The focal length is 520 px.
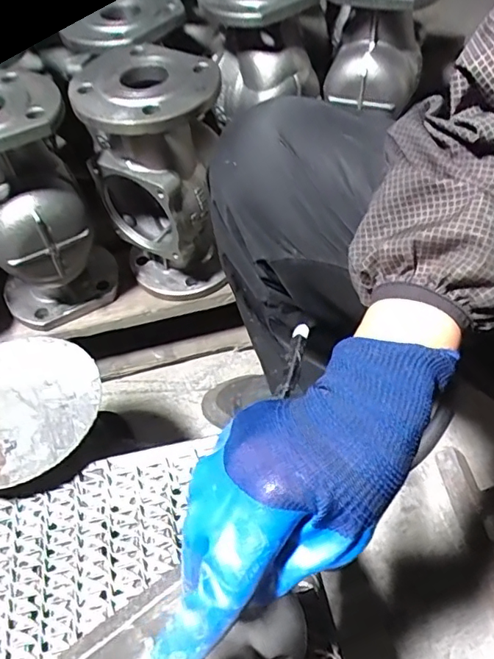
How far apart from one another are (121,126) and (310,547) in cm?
41.5

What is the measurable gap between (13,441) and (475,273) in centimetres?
40.9

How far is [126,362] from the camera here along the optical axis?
803mm

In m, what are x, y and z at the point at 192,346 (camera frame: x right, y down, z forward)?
(-0.085, 0.026, 0.809)

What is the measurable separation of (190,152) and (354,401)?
1.383 ft

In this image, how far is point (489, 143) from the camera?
0.277 m

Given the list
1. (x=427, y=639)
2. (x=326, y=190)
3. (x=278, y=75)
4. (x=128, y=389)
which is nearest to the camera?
(x=326, y=190)

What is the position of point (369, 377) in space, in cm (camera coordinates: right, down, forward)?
(6.1, 2.4, 25.8)

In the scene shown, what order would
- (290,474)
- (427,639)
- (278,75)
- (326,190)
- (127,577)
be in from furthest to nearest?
(278,75) → (427,639) → (127,577) → (326,190) → (290,474)

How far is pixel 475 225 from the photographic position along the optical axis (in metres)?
0.256

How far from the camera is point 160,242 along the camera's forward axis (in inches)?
26.96

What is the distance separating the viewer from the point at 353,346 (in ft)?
0.903

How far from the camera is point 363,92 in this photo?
0.734 m

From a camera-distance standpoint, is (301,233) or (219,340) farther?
(219,340)

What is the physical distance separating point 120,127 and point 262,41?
28.8 centimetres

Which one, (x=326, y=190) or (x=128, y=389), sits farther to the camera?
(x=128, y=389)

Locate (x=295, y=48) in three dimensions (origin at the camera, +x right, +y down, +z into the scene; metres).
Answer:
(0.065, -0.379, 0.697)

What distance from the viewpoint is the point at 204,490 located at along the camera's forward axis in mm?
259

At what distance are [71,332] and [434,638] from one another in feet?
1.882

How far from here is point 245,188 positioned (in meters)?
0.383

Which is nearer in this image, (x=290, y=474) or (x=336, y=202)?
(x=290, y=474)

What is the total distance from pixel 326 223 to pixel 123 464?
11.58 inches

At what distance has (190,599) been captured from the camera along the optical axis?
232mm
